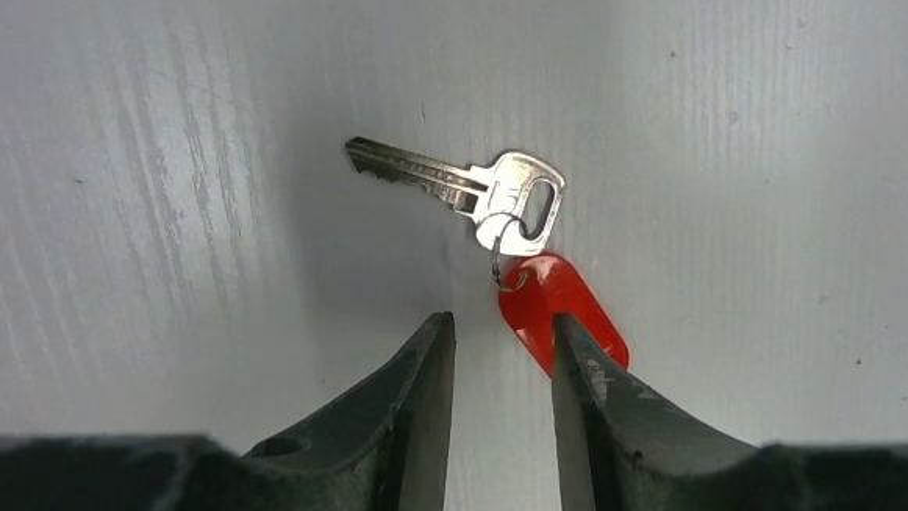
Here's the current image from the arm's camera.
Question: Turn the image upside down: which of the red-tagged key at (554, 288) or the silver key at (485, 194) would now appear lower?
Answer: The silver key.

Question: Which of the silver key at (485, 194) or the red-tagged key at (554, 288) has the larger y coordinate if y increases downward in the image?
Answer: The red-tagged key.

